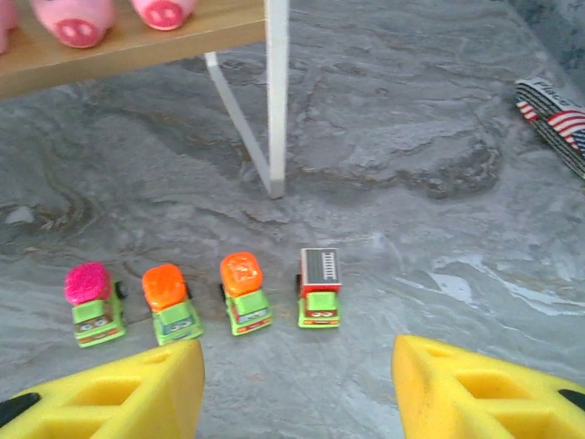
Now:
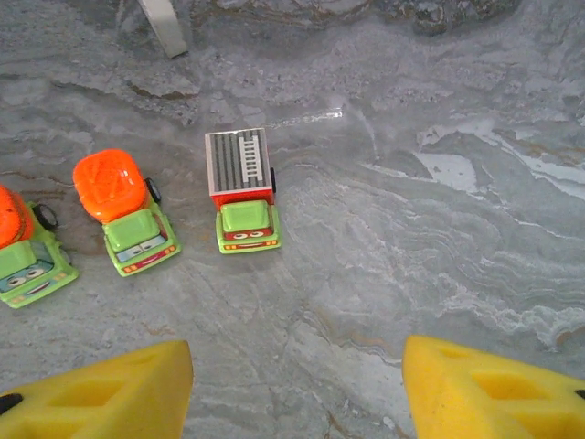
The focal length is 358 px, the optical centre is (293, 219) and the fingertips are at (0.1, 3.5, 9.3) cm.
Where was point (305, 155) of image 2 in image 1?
[356, 267]
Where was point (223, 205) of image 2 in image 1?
[308, 292]
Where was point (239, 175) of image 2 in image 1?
[321, 274]
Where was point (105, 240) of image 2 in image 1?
[229, 308]
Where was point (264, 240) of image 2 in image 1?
[330, 319]
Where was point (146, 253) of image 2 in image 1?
[254, 320]
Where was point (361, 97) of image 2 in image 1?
[393, 234]
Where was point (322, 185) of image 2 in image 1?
[366, 288]
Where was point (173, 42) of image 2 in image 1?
[277, 190]
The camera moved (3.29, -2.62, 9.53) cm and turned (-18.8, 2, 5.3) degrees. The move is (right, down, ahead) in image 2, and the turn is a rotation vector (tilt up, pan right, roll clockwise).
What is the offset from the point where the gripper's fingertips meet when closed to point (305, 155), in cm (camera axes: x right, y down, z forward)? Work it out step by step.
In image 1: (356, 267)
Lens distortion: small
Without the rotation = (356, 267) rotated by (18.8, -2, -5.3) degrees = (342, 143)
Parallax in x = 342 − 305 = 37 px
Pixels from centre = 342 − 293 = 49 px
Depth = (focal length × move right − pixels from centre × move ahead) / parallax = (358 × 3.29 − 49 × 9.53) / 37 = (1177.82 − 466.97) / 37 = 710.85 / 37 = 19.2 cm
Right of the camera = (x − centre x) × depth / focal length = (305 − 293) × 19.2 / 358 = 0.6 cm
Down from the camera = (y − centre y) × depth / focal length = (155 − 219) × 19.2 / 358 = -3.4 cm
Offset = (right, down, depth) − fingertips = (0.6, -3.4, 19.2) − (0.1, 3.5, 9.3) = (0.5, -6.9, 9.9) cm
If I closed now, would that point be between the fingertips? no
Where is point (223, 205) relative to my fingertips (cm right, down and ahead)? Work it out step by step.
In image 1: (308, 292)
Lens distortion: small
Without the rotation = (308, 292) rotated by (18.8, -2, -5.3) degrees = (296, 172)
Parallax in x = 296 − 223 = 73 px
Pixels from centre = 296 − 293 = 3 px
Depth = (focal length × move right − pixels from centre × move ahead) / parallax = (358 × 3.29 − 3 × 9.53) / 73 = (1177.82 − 28.59) / 73 = 1149.23 / 73 = 15.7 cm
Right of the camera = (x − centre x) × depth / focal length = (223 − 293) × 15.7 / 358 = -3.1 cm
Down from the camera = (y − centre y) × depth / focal length = (205 − 219) × 15.7 / 358 = -0.6 cm
Offset = (right, down, depth) − fingertips = (-3.1, -0.6, 15.7) − (0.1, 3.5, 9.3) = (-3.2, -4.1, 6.4) cm
If I closed now, would that point be between the fingertips? no
